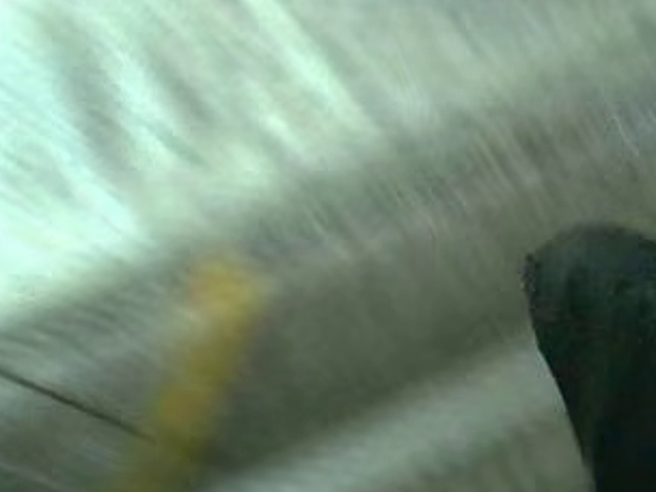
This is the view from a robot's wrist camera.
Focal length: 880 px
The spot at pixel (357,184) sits 7.9 in from the camera.
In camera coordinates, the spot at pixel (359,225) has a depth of 7.9 in.
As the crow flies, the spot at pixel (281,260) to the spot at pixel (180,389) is 1.4 in.
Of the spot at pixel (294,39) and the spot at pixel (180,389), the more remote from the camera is the spot at pixel (294,39).
